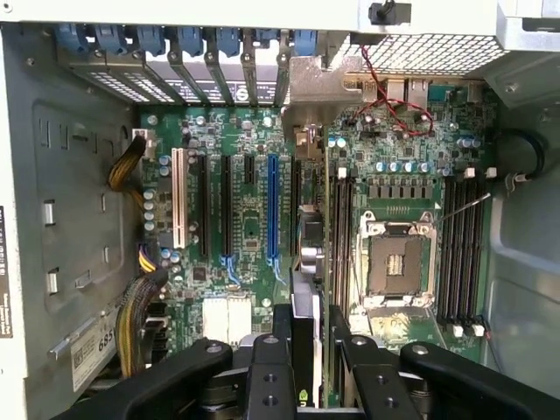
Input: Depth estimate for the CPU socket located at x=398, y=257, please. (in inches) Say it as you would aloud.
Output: Thirteen inches
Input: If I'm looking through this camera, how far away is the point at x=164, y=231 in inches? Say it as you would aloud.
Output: Twelve inches
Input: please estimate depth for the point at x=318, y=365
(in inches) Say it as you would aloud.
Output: Five inches
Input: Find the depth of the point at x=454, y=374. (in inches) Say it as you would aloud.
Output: Four inches
